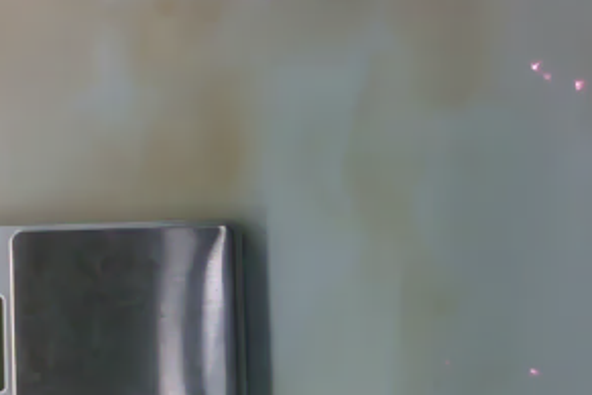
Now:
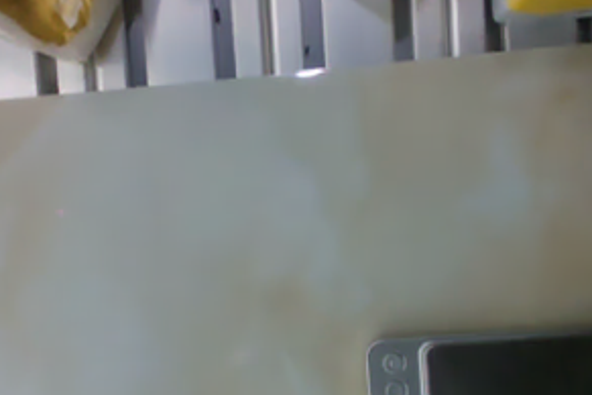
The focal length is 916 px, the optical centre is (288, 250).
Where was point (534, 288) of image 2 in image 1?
[131, 187]
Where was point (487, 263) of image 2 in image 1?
[87, 161]
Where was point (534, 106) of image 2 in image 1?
[135, 13]
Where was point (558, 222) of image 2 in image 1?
[156, 125]
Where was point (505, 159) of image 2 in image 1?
[107, 62]
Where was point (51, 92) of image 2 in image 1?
out of view
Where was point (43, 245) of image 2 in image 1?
out of view
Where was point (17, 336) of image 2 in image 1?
out of view
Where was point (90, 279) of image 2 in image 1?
out of view
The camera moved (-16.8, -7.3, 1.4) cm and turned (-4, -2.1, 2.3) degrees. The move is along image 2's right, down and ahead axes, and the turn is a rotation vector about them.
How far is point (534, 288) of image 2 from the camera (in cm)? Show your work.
Same point in image 1: (131, 187)
Lens distortion: small
Without the rotation = (131, 187) rotated by (4, 2.1, -2.3) degrees = (161, 129)
Parallax in x = 161 − 534 = -373 px
Pixels from centre = 161 − 288 = -127 px
Depth = (focal length × move right − pixels from centre × move ahead) / parallax = (916 × (-16.8) − (-127) × 1.4) / (-373) = (-15388.8 − (-177.8)) / (-373) = -15211 / (-373) = 40.8 cm
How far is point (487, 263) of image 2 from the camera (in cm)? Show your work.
Same point in image 1: (87, 161)
Lens distortion: small
Without the rotation = (87, 161) rotated by (4, 2.1, -2.3) degrees = (116, 104)
Parallax in x = 116 − 487 = -371 px
Pixels from centre = 116 − 288 = -172 px
Depth = (focal length × move right − pixels from centre × move ahead) / parallax = (916 × (-16.8) − (-172) × 1.4) / (-371) = (-15388.8 − (-240.8)) / (-371) = -15148 / (-371) = 40.8 cm
